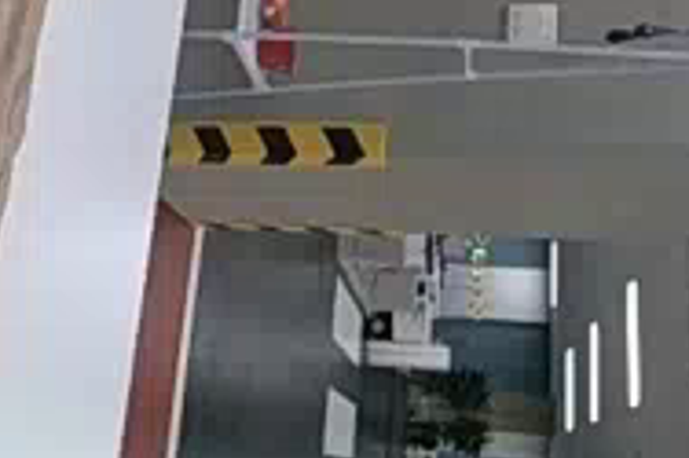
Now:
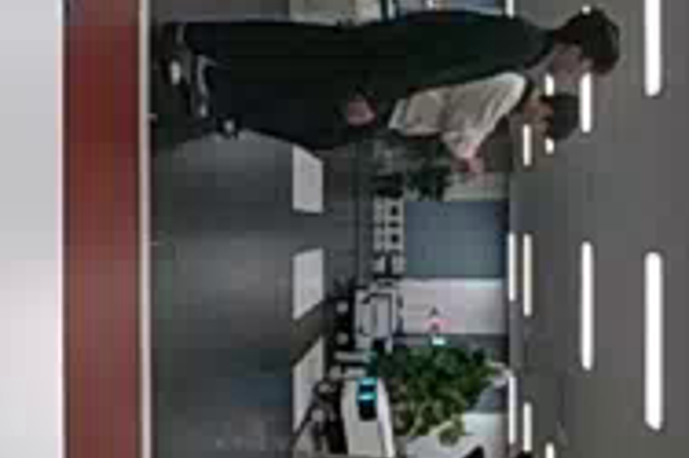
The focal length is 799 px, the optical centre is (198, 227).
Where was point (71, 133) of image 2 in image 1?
hidden
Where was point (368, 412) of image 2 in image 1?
out of view
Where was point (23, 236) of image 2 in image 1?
out of view
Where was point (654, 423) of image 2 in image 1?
out of view
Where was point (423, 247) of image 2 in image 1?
out of view
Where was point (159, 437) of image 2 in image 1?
out of view
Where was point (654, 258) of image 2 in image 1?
out of view
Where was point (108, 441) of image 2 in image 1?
out of view
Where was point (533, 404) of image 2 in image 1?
out of view
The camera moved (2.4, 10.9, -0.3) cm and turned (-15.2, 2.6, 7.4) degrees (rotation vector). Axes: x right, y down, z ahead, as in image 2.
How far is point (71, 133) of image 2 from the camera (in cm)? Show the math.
Same point in image 1: hidden, so can't triangulate
Estimated depth ≈ 254.8 cm
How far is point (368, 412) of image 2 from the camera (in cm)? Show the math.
Same point in image 1: out of view, so can't triangulate
Estimated depth ≈ 715.0 cm
